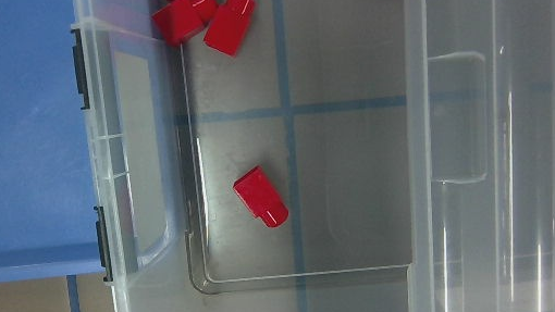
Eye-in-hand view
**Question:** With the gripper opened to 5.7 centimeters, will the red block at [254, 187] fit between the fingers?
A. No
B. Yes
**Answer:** B

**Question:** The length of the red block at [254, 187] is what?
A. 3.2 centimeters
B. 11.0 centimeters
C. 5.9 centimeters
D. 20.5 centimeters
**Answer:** C

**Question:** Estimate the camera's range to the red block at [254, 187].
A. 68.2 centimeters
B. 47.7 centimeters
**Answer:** B

